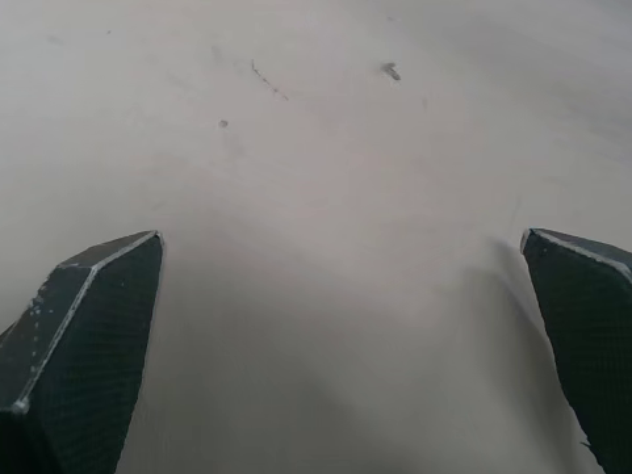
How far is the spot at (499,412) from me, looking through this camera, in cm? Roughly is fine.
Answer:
roughly 9 cm
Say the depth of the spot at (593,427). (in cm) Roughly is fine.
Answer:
roughly 8 cm
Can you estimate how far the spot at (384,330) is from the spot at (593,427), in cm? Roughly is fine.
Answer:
roughly 4 cm
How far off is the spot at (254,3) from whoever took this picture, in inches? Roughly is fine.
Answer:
roughly 7 in
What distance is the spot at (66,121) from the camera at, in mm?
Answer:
roughly 132 mm
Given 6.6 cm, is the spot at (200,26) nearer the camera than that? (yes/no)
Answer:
no
